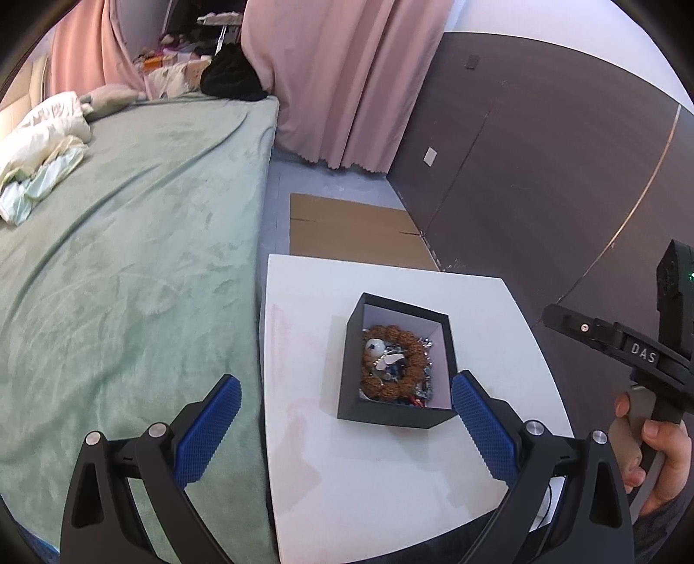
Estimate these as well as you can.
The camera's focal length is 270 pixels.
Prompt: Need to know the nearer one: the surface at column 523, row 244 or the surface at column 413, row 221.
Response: the surface at column 523, row 244

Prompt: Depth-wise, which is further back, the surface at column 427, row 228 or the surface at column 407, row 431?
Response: the surface at column 427, row 228

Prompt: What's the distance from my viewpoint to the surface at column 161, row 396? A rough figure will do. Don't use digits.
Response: twenty centimetres

